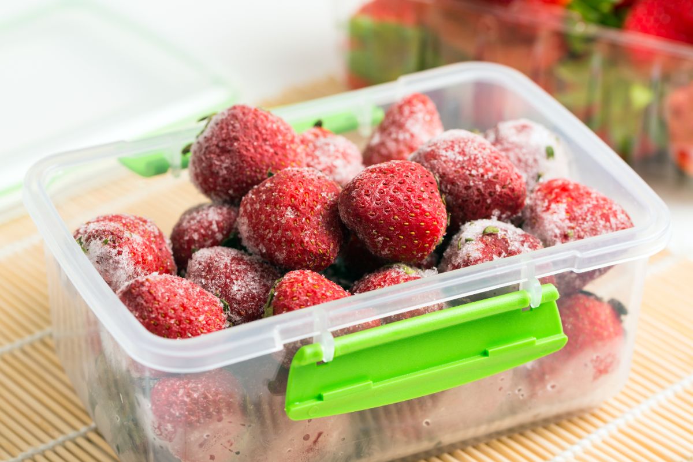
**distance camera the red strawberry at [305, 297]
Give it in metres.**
That's 0.399 m.

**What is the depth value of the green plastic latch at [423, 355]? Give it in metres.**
That's 0.405 m.

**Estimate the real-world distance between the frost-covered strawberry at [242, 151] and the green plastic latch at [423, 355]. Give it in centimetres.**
Around 9.4 cm.

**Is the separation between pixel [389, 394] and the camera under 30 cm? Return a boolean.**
false

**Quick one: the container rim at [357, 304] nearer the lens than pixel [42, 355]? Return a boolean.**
true

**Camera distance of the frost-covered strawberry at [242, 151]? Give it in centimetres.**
45.0 cm, roughly.

